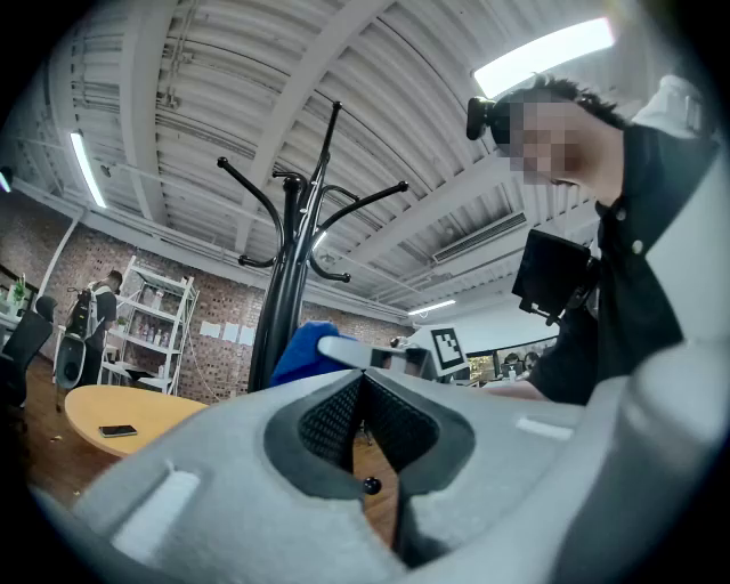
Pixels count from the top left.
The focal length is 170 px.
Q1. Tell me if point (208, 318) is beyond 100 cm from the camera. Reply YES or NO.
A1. YES

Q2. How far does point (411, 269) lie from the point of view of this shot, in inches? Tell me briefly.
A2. The camera sees point (411, 269) at a depth of 137.6 in.

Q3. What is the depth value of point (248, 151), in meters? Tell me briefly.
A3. From the lens, point (248, 151) is about 1.326 m away.

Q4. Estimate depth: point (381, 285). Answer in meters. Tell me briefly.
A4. The camera sees point (381, 285) at a depth of 3.977 m.

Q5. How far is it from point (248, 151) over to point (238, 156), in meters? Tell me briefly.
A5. In the real scene, point (248, 151) and point (238, 156) are separated by 0.147 m, point to point.

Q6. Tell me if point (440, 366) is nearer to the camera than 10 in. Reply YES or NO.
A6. YES

